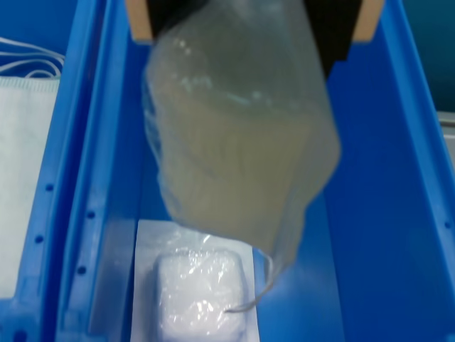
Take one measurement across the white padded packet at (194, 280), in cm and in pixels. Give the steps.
Real size ≈ 7.5 cm
Endpoints: (135, 280), (254, 280)
Apparent size = 254 − 135 = 119 px
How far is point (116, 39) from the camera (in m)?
0.222
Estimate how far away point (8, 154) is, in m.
0.314
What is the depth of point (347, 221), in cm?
29.1
